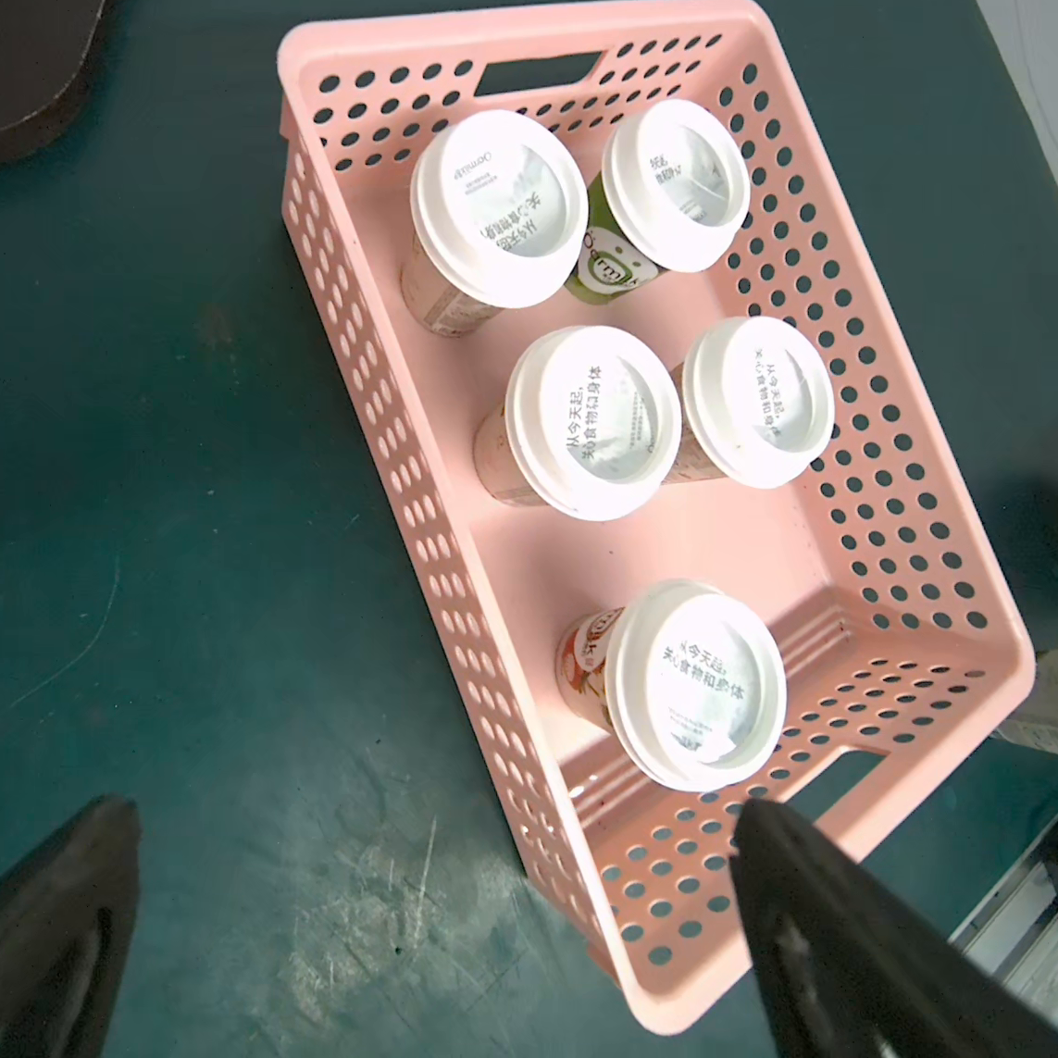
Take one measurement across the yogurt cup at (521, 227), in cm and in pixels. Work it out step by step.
Real span ≈ 6.6 cm
Edges: (412, 215), (582, 234)
Span in the image = sqrt((582 - 412)^2 + (234 - 215)^2) = 171 px
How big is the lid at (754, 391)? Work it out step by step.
Real span ≈ 6.7 cm
Edges: (713, 328), (804, 467)
Span in the image = sqrt((804 - 713)^2 + (467 - 328)^2) = 166 px
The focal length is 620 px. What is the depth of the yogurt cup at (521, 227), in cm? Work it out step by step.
Distance from the camera = focal length * real span / span in the image = 620 * 6.6 / 171 = 23.9 cm
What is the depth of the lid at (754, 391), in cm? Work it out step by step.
Distance from the camera = focal length * real span / span in the image = 620 * 6.7 / 166 = 25.0 cm
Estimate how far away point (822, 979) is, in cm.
8.0
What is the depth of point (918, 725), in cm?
27.4
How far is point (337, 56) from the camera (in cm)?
21.9
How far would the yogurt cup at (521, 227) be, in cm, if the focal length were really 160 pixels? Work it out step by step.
Distance from the camera = focal length * real span / span in the image = 160 * 6.6 / 171 = 6.2 cm
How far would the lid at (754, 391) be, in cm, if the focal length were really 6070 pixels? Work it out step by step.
Distance from the camera = focal length * real span / span in the image = 6070 * 6.7 / 166 = 245.0 cm
